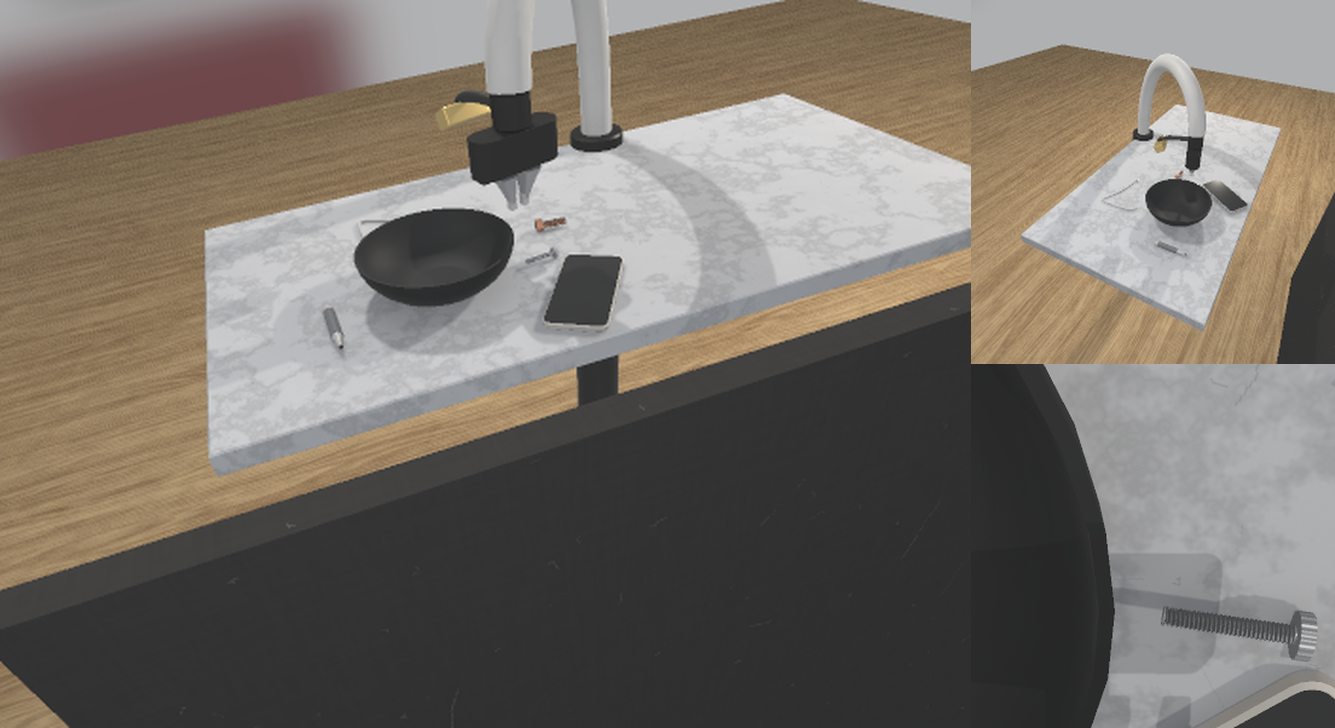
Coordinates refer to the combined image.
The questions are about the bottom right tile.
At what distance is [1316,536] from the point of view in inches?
6.98

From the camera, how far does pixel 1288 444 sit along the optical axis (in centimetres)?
16.4

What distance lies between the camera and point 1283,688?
0.653 feet

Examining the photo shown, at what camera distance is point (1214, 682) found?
207 millimetres

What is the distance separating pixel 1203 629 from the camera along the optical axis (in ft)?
0.606

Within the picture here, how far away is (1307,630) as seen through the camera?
7.07 inches

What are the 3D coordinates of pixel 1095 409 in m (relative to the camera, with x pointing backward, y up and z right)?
(-0.162, 0.035, -0.015)

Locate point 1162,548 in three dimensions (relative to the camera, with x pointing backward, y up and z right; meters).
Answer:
(-0.182, -0.001, 0.003)

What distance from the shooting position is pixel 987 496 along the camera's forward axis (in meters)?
0.165

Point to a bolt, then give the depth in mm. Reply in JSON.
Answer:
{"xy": [1253, 627], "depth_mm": 184}

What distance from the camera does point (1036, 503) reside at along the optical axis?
0.498ft
